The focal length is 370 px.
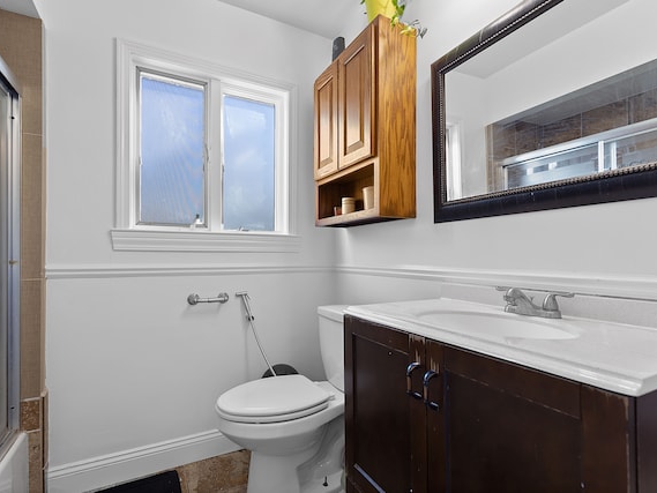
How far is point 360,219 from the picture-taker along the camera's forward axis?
1.80 metres

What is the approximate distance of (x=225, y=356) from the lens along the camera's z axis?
1.97 m

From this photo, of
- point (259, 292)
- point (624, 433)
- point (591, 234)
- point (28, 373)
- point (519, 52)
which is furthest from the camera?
point (259, 292)

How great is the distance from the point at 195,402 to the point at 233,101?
1.67 metres

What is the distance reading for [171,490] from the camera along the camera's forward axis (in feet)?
5.49

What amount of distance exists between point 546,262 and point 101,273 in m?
1.80

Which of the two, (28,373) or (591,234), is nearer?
(591,234)

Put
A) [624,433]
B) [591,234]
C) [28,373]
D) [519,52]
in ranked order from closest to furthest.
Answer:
1. [624,433]
2. [591,234]
3. [519,52]
4. [28,373]

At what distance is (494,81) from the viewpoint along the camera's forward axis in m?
1.32

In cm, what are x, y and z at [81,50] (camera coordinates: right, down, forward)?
(-113, -89, 166)

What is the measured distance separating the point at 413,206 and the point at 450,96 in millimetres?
474

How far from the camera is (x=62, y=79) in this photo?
1625 mm

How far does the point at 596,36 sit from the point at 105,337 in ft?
6.98

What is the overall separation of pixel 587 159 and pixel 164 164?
183 centimetres

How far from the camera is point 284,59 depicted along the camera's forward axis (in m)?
2.19

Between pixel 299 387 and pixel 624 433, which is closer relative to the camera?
pixel 624 433

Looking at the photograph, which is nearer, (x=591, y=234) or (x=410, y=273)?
(x=591, y=234)

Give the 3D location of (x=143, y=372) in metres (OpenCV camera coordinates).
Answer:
(-0.89, 0.61, 1.76)

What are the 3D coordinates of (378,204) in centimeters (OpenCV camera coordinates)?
(22, -18, 162)

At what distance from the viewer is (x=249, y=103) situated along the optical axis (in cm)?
221

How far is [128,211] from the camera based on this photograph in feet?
5.80

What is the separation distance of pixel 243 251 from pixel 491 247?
1.26 m

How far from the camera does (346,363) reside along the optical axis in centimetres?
128
